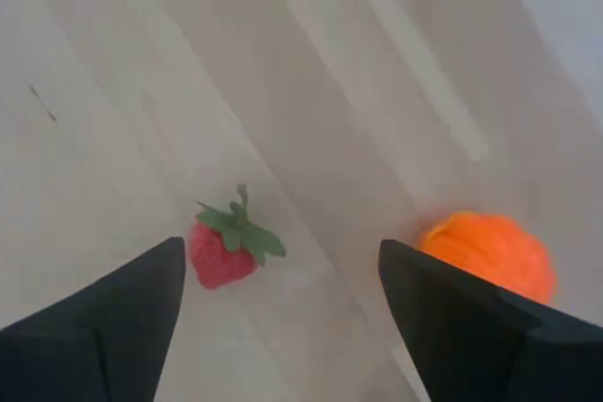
<question>If a robot that mixes up left and right were told to grab the one on the right in this view, which of the small strawberry at (x=222, y=251) or the orange ball would it grab?</question>
<answer>the small strawberry</answer>
<question>Put a dot at the midpoint of the orange ball and the small strawberry at (x=222, y=251): is the small strawberry at (x=222, y=251) to the dot's left or right?</question>
<answer>left</answer>
